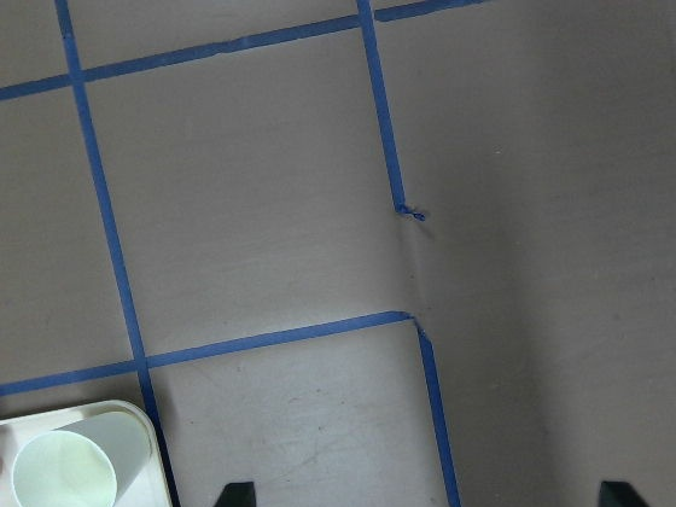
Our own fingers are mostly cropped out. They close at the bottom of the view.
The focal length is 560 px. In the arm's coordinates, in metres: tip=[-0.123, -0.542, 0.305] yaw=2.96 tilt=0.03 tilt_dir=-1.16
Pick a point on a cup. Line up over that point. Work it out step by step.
Cup: at (70, 473)
Where the gripper would land: (411, 332)
Error right in the image ≈ -0.271 m
Error up in the image ≈ -0.107 m
Image right, in the arm's axes = (cos(yaw), sin(yaw)) = (cos(2.96), sin(2.96)) = (-0.984, 0.181)
Image up, in the arm's axes = (-sin(yaw), cos(yaw)) = (-0.181, -0.984)
Move = error right × image right + error up × image up = -0.271 × (-0.984, 0.181) + (-0.107) × (-0.181, -0.984) = (0.286, 0.056) m
Target = tip + move = (-0.123, -0.542) + (0.286, 0.056) = (0.163, -0.486) m
Length of the move = √(0.286² + 0.056²) = 0.291 m
Already lined up (within 0.02 m)? 0.291 ≥ 0.02, so no
